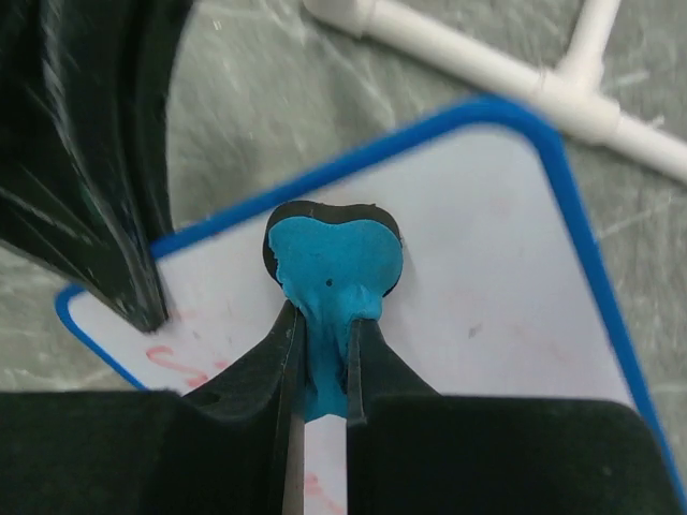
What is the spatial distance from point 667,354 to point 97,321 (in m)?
0.419

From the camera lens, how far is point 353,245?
121 mm

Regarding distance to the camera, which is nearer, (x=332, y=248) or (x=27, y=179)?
(x=332, y=248)

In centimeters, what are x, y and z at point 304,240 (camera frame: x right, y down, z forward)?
(-1.0, -0.4, 12.1)

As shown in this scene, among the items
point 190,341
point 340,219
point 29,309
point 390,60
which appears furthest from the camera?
point 390,60

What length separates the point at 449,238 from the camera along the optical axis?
132 millimetres

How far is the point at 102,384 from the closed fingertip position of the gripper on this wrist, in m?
0.223

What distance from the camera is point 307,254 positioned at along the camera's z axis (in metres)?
0.122

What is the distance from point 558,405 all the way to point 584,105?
0.354 metres

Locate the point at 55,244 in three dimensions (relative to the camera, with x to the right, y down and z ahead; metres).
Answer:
(-0.100, -0.005, 0.163)

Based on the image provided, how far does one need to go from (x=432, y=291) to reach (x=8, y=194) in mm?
139

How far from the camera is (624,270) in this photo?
37.1 centimetres

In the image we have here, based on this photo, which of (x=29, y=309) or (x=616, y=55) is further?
(x=616, y=55)

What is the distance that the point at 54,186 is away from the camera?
0.490 ft

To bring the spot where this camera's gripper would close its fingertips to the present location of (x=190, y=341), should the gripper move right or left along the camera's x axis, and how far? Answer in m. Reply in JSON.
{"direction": "left", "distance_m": 0.059}

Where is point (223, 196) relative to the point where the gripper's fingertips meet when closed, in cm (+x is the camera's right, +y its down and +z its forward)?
(-7.7, -5.9, 16.4)

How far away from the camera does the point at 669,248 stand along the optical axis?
0.379 meters

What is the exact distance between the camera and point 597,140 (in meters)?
0.345

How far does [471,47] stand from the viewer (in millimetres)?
318

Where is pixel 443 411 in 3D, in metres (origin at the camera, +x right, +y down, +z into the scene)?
(0.007, 0.011, 0.034)

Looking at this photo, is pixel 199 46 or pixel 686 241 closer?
pixel 199 46

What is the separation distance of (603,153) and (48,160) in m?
0.377

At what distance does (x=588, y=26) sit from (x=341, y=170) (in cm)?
31.4

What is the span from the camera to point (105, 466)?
0.106 ft

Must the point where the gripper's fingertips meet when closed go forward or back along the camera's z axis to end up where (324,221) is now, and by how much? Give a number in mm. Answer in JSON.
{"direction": "back", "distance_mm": 29}

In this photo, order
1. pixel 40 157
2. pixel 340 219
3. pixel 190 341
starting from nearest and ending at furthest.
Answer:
pixel 340 219 → pixel 40 157 → pixel 190 341

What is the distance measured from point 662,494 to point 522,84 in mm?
342
